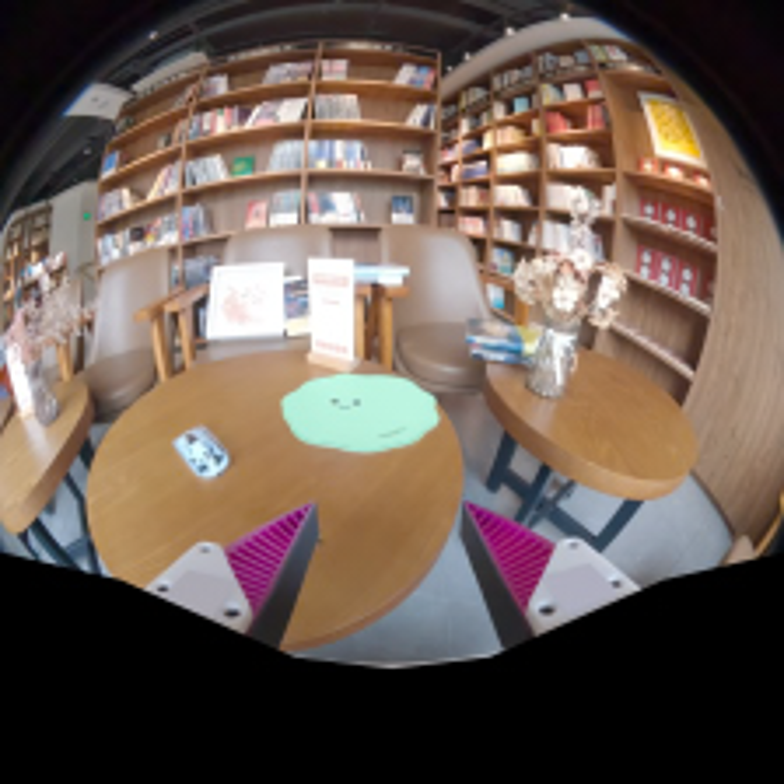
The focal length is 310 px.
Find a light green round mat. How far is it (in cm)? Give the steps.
Pixel: (362, 414)
Endpoints: (285, 414), (435, 414)
Span in the image = 435 − 285 = 150 px
True span ≈ 23.8 cm
Distance = focal length × true span / span in the image = 310 × 23.8 / 150 = 49.2 cm
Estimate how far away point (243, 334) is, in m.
0.996
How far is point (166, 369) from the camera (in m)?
0.831
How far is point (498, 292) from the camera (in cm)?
300.8
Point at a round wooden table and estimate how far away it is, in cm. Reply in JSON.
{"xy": [211, 526], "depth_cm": 26.8}
